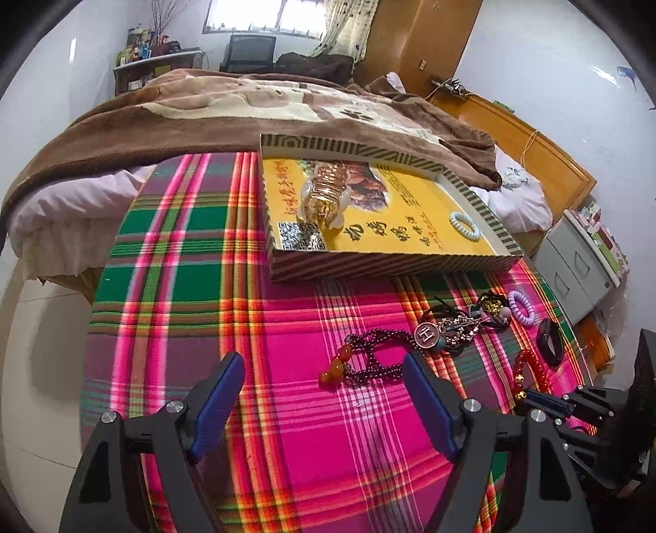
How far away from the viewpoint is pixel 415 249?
0.821ft

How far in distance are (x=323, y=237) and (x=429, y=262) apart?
0.099 m

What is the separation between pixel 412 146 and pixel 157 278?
2.775 feet

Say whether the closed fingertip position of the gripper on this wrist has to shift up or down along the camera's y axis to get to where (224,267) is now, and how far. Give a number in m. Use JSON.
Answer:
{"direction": "up", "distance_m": 0.050}

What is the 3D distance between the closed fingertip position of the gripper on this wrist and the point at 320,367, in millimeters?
30

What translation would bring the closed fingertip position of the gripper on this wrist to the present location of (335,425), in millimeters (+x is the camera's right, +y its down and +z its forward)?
(6, 47, 3)

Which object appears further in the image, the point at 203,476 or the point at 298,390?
the point at 298,390

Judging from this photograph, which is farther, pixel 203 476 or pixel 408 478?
pixel 408 478

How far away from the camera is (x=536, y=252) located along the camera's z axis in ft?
2.700

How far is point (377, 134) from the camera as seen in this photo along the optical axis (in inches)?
26.74

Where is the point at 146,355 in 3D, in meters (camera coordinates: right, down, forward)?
(-0.113, 0.044, 0.127)

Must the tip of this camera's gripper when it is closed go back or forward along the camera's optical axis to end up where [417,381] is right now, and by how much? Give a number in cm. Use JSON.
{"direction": "back", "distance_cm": 3.5}

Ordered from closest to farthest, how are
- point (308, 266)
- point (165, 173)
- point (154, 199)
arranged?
point (308, 266) → point (154, 199) → point (165, 173)

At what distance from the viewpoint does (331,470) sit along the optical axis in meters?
0.115

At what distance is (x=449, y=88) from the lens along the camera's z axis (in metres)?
1.301

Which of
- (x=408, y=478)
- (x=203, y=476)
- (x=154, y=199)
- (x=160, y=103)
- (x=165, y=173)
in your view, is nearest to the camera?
(x=203, y=476)

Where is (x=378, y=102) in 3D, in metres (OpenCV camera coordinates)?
(0.325, -1.132, 1.221)

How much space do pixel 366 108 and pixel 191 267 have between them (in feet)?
3.820

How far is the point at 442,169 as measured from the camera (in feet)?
1.288

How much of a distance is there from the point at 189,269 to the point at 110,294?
7.1 cm

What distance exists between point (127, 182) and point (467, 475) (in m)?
0.465

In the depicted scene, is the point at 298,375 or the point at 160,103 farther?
the point at 160,103

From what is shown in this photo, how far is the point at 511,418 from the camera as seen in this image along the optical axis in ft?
0.207

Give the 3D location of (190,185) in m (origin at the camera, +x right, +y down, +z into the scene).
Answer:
(-0.153, -0.115, 0.239)

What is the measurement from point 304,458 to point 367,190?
11.53 inches

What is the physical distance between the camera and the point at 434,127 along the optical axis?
110.7 cm

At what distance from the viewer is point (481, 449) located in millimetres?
52
